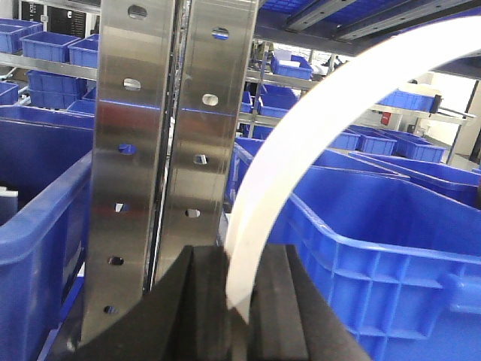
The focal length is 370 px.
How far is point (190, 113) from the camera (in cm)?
28.1
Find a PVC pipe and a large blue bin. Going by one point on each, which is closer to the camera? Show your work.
PVC pipe: at (301, 150), depth ≈ 9.1 cm
Large blue bin: at (391, 249), depth ≈ 30.9 cm
Compare the depths: 9.1 < 30.9
Closer to the camera: PVC pipe
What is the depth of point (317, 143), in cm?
9.0
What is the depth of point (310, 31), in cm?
100.5
